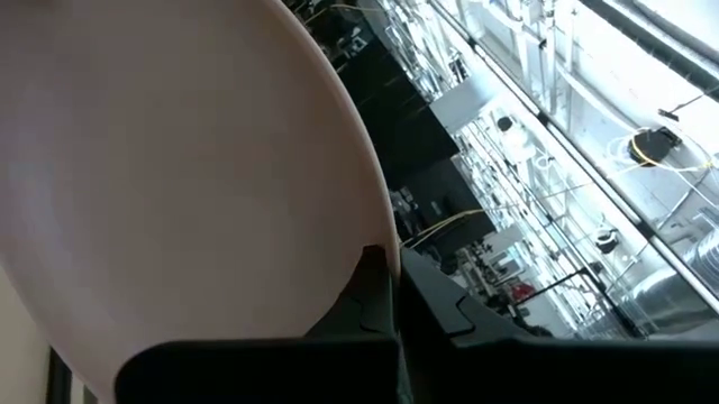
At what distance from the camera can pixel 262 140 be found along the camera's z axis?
4.75 inches

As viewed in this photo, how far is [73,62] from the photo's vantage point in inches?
5.22

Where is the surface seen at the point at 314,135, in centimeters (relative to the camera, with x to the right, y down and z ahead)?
(-1.5, -2.1, 10.9)

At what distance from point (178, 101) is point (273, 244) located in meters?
0.061

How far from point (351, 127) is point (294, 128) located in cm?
2.2

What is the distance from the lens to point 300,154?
0.377ft

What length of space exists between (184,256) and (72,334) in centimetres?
6.7

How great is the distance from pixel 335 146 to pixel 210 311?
0.327ft

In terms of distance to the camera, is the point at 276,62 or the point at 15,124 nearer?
the point at 276,62

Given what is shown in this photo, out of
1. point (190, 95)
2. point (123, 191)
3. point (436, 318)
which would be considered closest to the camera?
point (436, 318)

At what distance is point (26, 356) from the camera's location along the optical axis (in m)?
0.489

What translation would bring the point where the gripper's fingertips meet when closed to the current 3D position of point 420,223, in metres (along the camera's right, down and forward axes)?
(0.444, 0.132, 2.780)

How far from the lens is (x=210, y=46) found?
113 mm

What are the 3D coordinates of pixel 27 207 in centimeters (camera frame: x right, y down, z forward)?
(-14.5, 0.1, 15.5)

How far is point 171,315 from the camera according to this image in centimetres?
16.3

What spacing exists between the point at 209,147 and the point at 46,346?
0.597 meters

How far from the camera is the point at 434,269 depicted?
8.8cm

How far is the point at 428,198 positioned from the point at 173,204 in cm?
294.4

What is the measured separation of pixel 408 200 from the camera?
3.127 m

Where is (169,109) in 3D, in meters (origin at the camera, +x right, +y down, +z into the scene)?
(-0.070, -0.035, 0.130)

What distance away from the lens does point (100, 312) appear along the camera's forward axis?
0.544 feet

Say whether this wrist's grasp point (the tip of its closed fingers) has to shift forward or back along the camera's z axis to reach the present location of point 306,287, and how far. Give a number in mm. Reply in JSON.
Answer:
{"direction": "forward", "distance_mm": 27}

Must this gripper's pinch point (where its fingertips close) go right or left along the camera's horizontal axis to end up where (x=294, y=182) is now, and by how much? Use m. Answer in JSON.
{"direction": "left", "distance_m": 0.033}

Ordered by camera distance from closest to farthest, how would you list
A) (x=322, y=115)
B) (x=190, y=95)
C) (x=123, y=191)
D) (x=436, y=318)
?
(x=436, y=318) → (x=322, y=115) → (x=190, y=95) → (x=123, y=191)

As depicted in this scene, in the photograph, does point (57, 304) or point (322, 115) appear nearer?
point (322, 115)

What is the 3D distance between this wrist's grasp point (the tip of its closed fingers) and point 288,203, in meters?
0.045

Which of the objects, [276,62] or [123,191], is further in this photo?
[123,191]
